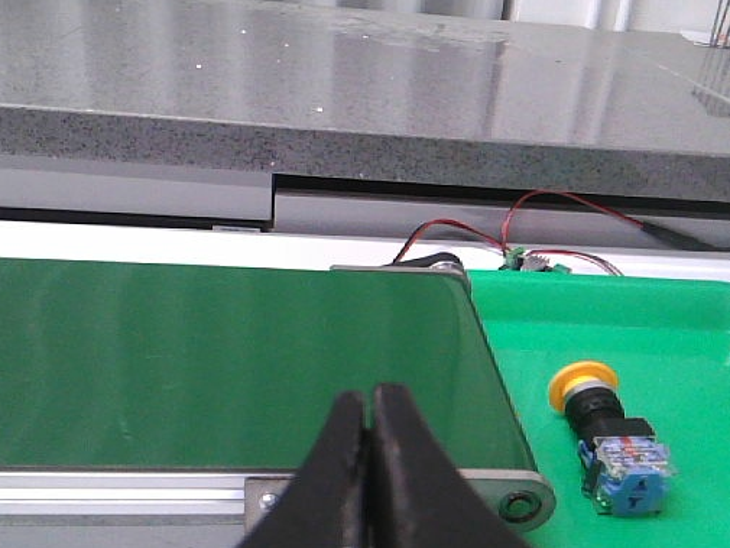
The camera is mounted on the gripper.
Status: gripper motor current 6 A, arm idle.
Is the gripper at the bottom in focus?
No, it's blurry.
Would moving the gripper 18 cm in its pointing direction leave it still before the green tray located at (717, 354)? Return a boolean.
true
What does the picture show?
A dark green panel with a metallic edge sits beside a bright green surface holding a small black, yellow and blue object, with red and black wires and a speckled grey slab behind.
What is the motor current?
The gripper motor current is 6 A.
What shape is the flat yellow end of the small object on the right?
Round
